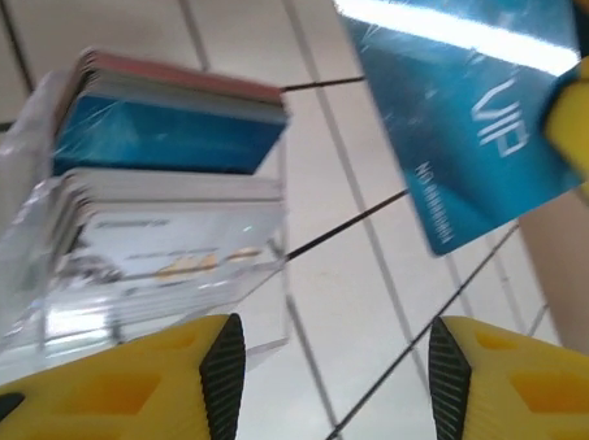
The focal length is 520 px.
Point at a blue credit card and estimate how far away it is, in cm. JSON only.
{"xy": [454, 9], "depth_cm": 11.7}
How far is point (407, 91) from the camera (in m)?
0.123
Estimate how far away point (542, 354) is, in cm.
7.3
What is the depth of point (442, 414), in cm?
8.4
